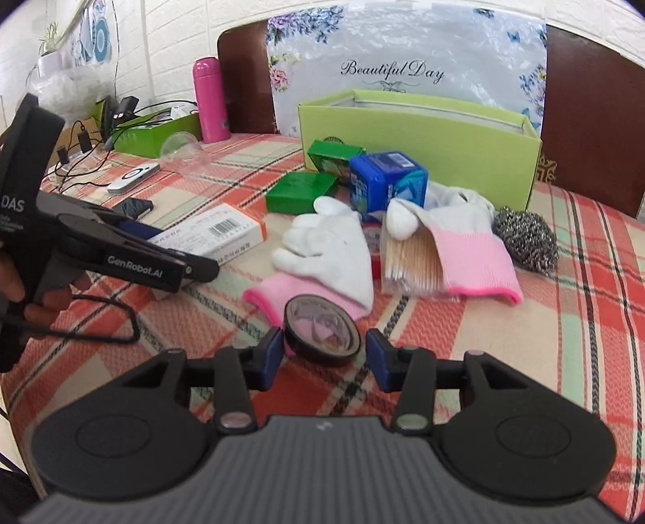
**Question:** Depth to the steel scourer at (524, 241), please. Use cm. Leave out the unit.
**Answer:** 20.5

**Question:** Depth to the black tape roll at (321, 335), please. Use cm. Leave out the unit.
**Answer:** 13.4

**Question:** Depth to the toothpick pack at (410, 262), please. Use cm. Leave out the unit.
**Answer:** 19.6

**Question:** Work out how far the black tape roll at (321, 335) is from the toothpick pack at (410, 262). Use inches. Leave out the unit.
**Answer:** 3.7

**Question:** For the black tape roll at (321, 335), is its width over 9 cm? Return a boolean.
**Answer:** False

